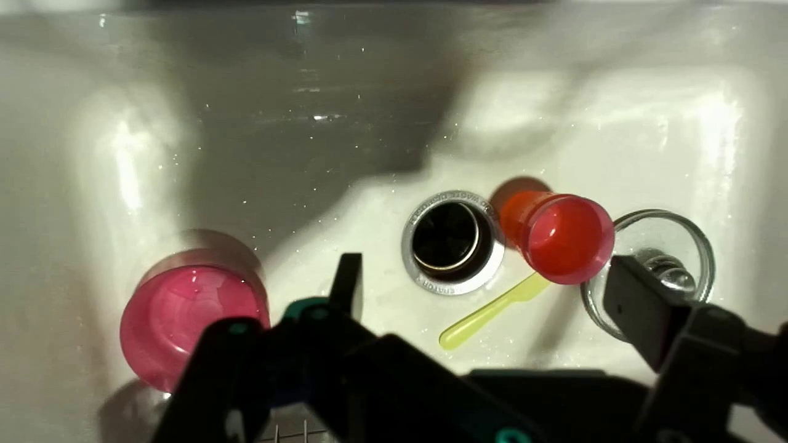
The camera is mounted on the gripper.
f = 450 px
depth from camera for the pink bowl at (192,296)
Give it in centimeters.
Approx. 42.2 cm.

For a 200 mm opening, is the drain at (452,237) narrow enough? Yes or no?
Yes.

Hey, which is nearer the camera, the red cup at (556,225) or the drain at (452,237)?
The red cup.

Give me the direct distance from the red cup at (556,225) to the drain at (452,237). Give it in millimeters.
Approx. 110 mm.

